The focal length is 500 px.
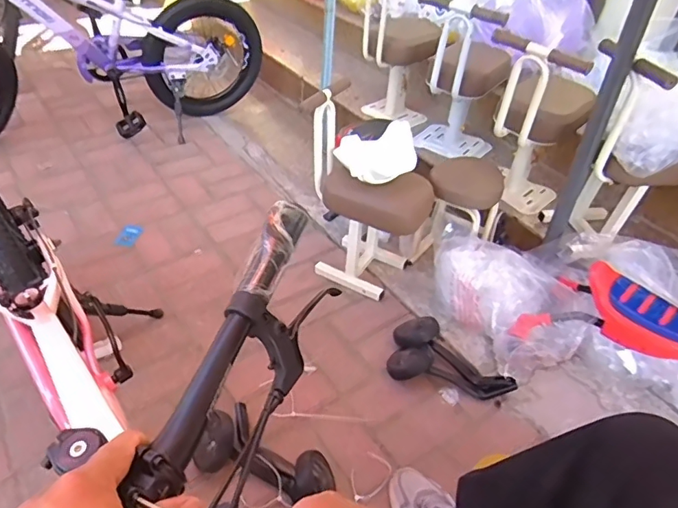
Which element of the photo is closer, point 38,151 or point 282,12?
point 38,151

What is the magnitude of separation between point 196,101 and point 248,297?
1.68 m

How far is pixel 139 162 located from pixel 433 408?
122.4 cm

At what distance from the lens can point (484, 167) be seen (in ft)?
4.25

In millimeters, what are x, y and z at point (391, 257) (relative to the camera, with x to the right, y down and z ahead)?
(146, 9, 1411)

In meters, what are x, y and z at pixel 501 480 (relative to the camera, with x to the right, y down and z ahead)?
(0.224, 0.315, 0.702)

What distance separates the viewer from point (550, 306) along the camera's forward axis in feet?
3.68

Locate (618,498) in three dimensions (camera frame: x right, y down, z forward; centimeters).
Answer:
(27.7, 24.4, 50.9)

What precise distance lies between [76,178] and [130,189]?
0.17m

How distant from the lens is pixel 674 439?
535 millimetres

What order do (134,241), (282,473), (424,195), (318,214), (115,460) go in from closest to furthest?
1. (115,460)
2. (282,473)
3. (424,195)
4. (134,241)
5. (318,214)

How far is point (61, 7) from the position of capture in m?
1.43

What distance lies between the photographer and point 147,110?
177.6 centimetres

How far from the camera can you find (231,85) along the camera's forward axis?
1.93 m

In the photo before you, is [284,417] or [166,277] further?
[166,277]

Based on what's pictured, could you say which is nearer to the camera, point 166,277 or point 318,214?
point 166,277

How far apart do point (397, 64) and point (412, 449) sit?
1.14 m

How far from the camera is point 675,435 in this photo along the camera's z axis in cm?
53.9

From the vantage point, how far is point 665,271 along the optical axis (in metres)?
1.23

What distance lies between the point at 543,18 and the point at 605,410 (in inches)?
44.61

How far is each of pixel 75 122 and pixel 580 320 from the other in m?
1.73

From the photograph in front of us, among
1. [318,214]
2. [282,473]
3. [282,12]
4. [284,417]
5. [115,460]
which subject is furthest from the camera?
[282,12]

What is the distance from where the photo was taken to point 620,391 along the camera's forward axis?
113.8cm
